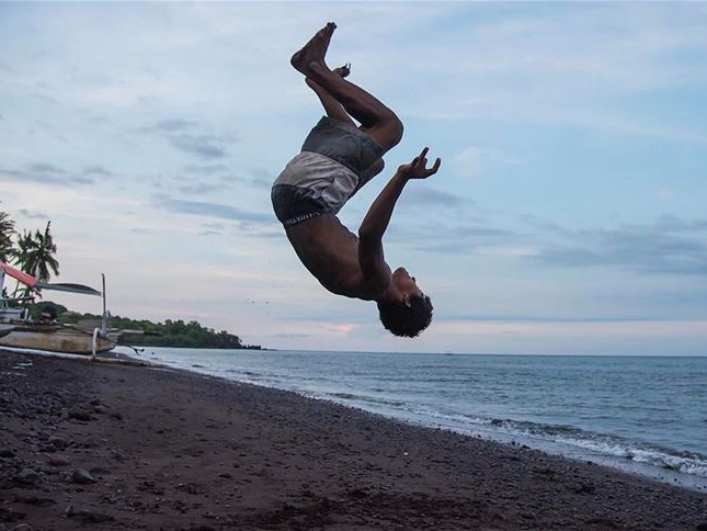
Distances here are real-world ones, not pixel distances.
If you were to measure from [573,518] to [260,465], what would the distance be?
374 centimetres

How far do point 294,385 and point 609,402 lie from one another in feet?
49.9

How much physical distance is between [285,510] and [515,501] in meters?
3.40

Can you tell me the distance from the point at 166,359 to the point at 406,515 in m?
61.5

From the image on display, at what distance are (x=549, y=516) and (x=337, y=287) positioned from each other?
515 cm

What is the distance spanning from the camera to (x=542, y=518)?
7.95 meters

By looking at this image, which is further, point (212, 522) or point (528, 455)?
point (528, 455)

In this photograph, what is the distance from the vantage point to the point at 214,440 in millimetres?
10393

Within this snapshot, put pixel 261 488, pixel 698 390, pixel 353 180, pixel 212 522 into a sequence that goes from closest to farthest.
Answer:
pixel 353 180, pixel 212 522, pixel 261 488, pixel 698 390

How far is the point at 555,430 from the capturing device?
67.8 feet

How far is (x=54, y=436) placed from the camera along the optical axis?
8.54 metres

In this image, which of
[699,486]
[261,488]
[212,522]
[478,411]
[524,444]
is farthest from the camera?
[478,411]

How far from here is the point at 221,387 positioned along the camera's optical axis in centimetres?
2370

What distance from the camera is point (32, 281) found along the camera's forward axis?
31112mm

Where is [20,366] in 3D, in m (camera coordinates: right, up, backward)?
(-8.85, -2.69, -19.40)

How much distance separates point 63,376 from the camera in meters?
18.4

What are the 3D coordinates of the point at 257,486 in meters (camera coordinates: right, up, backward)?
(-1.00, -2.28, -7.49)

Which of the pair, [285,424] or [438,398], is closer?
[285,424]

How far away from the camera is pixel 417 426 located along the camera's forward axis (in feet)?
57.4

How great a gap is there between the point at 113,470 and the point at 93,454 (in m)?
0.67

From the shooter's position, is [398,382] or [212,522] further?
[398,382]

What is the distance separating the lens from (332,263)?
4353mm

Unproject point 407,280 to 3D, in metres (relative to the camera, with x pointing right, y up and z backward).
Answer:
(0.35, -0.10, -4.70)
